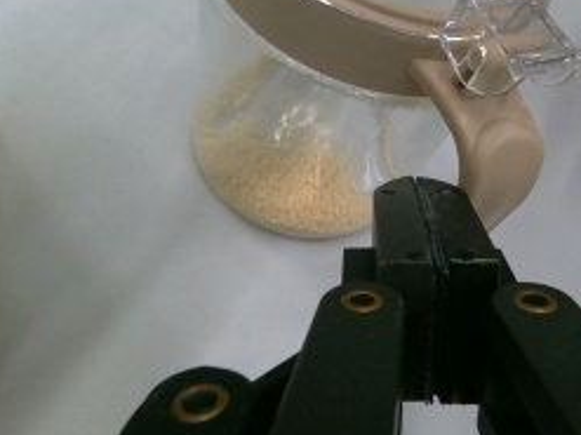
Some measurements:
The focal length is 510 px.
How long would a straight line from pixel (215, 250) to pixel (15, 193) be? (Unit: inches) 2.4 in.
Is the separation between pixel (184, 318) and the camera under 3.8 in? Nope.
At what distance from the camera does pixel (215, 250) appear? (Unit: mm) 165 mm.
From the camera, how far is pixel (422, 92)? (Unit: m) 0.101 m.
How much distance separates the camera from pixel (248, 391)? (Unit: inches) 2.4 in.
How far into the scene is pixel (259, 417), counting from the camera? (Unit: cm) 6.2 cm.
